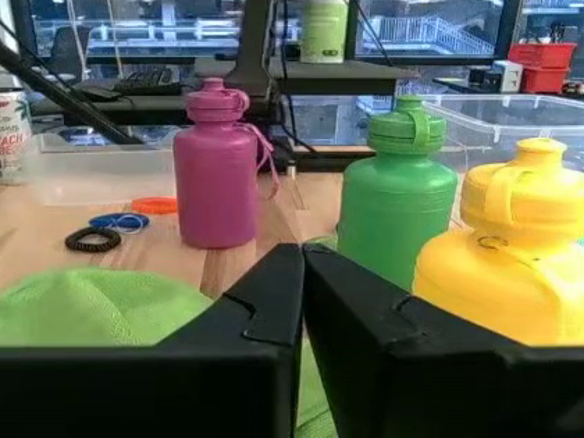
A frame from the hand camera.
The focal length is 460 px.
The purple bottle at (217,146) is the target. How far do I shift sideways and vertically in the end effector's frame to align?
left by 3.5 cm and down by 5.3 cm
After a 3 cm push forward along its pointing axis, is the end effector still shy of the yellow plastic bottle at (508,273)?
yep
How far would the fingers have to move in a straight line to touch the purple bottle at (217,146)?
30.9 cm
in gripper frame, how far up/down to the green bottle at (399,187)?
down by 4.4 cm
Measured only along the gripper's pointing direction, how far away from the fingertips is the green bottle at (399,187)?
17.3 cm
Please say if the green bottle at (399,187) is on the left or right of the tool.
right
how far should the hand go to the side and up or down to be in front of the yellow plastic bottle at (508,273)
right by 9.0 cm and down by 3.5 cm
